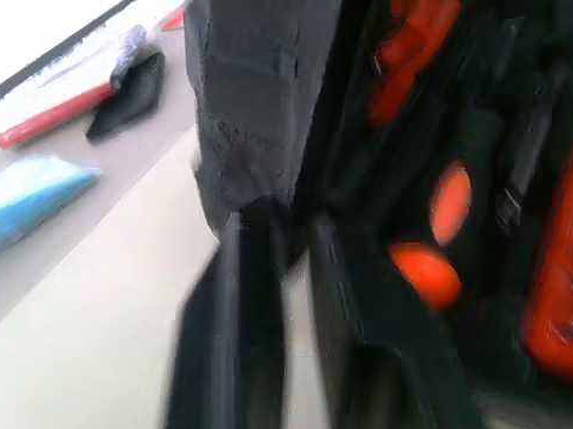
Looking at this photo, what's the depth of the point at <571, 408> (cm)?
10.5 centimetres.
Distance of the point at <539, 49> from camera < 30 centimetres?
Yes.
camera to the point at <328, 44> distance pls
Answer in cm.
7.8 centimetres.
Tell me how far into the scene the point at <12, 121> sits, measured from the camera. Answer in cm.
47.2 centimetres.
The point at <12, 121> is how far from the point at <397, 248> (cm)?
48.2 centimetres.
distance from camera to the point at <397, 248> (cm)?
13.3 centimetres.
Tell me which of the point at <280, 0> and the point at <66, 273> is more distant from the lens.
The point at <66, 273>.
